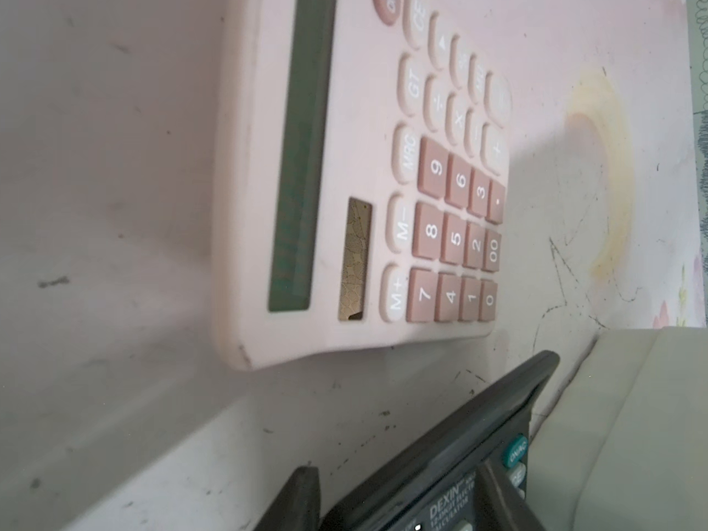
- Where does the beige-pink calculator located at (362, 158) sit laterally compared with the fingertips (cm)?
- Roughly 1.0 cm left for the beige-pink calculator located at (362, 158).
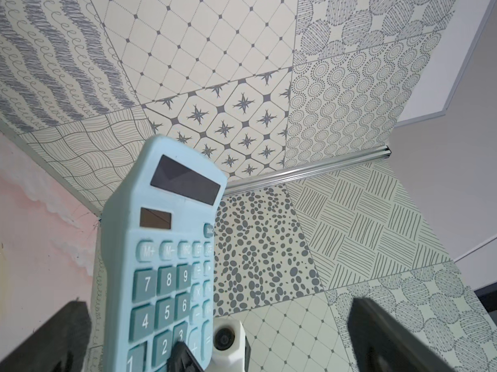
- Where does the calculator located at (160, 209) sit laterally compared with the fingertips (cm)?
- Roughly 3.6 cm left for the calculator located at (160, 209).
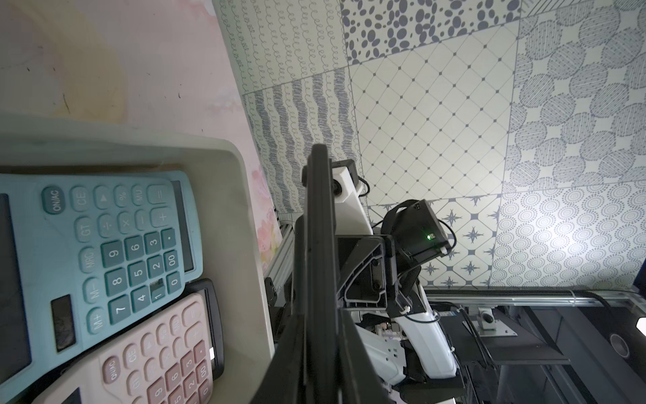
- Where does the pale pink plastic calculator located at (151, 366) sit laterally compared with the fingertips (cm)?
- Roughly 14.9 cm left for the pale pink plastic calculator located at (151, 366).
